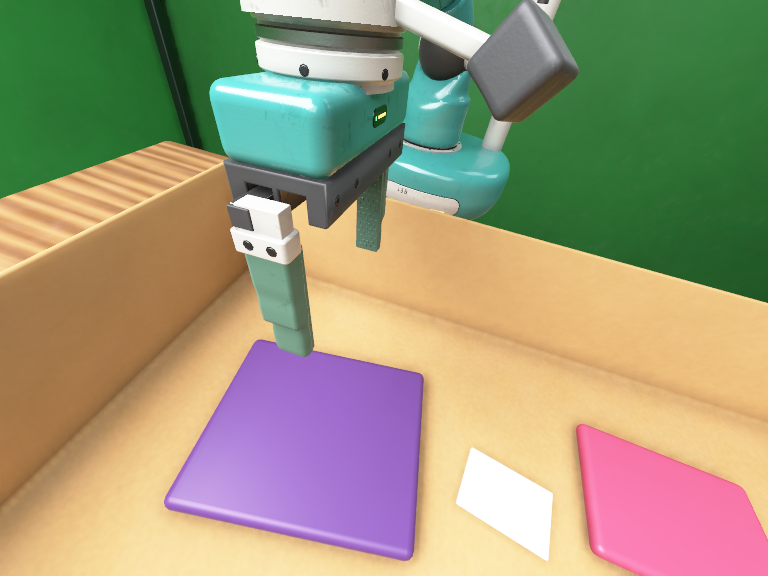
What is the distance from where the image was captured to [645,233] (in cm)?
166.8

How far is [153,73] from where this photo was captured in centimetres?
170.4

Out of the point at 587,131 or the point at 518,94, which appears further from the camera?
the point at 587,131

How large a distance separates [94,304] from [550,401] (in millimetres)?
512

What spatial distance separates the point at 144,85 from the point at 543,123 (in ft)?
7.109

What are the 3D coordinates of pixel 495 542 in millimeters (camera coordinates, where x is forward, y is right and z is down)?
(278, 104, 237)

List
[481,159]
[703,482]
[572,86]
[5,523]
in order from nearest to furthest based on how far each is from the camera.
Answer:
[5,523], [703,482], [481,159], [572,86]

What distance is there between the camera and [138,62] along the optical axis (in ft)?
5.297

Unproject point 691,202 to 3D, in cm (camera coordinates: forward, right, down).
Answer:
(151.5, 155.9, -43.3)

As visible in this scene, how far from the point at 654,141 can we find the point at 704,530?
1.732 meters

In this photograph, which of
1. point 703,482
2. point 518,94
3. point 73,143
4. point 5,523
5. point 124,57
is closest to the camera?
point 518,94

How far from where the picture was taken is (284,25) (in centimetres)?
10.7

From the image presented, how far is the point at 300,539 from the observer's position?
0.260 meters

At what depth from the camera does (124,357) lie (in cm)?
31.3

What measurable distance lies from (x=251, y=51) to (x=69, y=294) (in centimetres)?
197.3

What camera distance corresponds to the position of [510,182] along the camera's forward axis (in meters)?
1.698

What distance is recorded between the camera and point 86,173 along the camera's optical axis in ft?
2.068

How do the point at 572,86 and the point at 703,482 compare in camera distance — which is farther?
the point at 572,86

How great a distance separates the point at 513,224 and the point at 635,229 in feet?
2.078

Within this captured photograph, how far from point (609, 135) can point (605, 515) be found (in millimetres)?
1725

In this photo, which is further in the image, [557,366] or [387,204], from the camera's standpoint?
[557,366]

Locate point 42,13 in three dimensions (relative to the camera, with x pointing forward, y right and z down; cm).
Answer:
(122.6, -140.0, -112.5)

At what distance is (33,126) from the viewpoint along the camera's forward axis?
130.0cm
